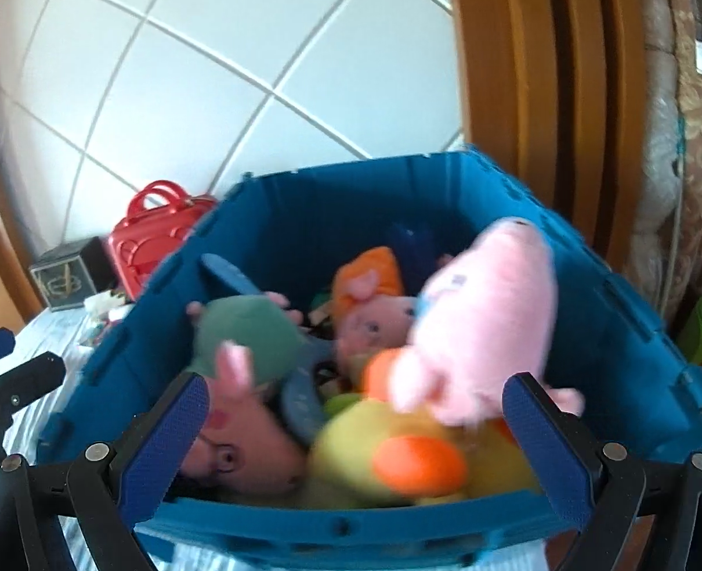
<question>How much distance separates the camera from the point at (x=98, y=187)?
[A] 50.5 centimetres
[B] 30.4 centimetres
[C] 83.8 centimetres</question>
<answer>[C] 83.8 centimetres</answer>
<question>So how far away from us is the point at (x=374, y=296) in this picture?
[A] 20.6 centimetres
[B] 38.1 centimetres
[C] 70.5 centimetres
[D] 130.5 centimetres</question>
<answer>[B] 38.1 centimetres</answer>
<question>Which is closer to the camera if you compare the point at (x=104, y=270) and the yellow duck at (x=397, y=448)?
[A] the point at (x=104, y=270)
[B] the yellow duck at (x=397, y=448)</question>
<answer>[B] the yellow duck at (x=397, y=448)</answer>
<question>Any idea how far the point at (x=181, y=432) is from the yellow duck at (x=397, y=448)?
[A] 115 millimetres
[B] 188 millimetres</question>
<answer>[A] 115 millimetres</answer>
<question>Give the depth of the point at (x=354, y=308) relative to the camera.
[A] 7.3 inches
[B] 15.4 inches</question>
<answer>[B] 15.4 inches</answer>
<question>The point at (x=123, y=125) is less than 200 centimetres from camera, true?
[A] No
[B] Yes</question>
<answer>[B] Yes</answer>
